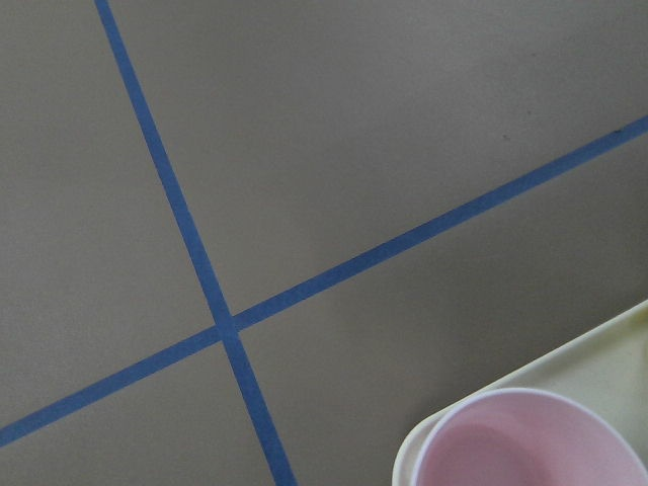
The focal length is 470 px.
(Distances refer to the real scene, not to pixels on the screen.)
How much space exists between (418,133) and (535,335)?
0.464 ft

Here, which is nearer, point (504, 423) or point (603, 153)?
point (504, 423)

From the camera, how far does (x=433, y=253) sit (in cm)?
27.2

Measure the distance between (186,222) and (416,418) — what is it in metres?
0.178

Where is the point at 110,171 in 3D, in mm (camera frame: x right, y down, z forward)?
(-144, -50, 318)

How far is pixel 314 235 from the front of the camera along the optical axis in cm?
28.4

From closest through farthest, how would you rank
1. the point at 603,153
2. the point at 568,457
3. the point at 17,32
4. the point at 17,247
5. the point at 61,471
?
the point at 568,457 → the point at 61,471 → the point at 603,153 → the point at 17,247 → the point at 17,32

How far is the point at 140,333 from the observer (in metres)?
0.273

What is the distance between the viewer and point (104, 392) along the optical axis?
0.859ft

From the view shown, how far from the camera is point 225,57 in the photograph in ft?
1.136

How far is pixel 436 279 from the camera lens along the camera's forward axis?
0.266 m

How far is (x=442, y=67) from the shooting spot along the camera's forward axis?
32.1cm

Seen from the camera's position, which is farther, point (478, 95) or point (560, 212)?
point (478, 95)

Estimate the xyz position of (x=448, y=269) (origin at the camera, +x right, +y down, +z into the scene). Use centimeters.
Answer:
(7.0, 1.4, 26.7)

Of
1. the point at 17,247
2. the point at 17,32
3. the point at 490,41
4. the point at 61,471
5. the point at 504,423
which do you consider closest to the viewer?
the point at 504,423

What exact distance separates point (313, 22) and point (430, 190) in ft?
0.537

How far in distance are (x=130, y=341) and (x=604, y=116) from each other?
319mm

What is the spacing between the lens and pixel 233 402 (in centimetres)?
25.2

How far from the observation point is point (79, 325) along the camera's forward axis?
279 millimetres

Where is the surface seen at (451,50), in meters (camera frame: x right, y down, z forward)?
(0.088, -0.136, 0.326)
